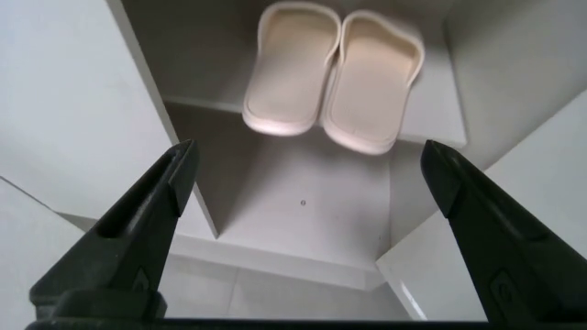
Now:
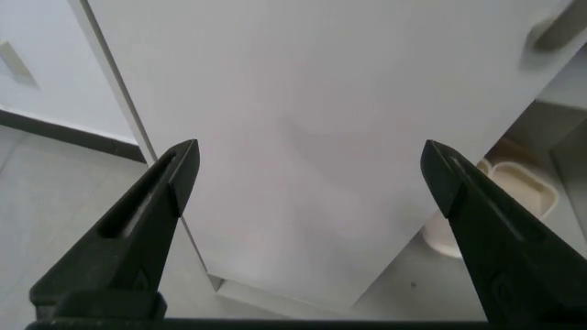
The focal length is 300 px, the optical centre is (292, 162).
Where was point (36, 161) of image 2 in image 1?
out of view
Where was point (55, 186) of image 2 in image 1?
out of view
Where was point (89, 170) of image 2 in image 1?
out of view
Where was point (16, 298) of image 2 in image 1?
out of view
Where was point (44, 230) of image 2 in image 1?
out of view
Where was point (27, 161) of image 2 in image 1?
out of view
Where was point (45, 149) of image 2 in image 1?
out of view
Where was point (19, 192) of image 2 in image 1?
out of view
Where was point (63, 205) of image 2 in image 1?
out of view
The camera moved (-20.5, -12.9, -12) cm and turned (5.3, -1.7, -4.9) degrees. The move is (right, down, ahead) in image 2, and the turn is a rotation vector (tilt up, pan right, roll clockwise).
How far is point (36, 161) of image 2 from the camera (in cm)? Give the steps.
In image 1: out of view, so can't triangulate
Depth by eye ≈ 91.2 cm
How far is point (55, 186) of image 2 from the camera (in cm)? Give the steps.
In image 1: out of view, so can't triangulate
Depth by eye ≈ 87.0 cm
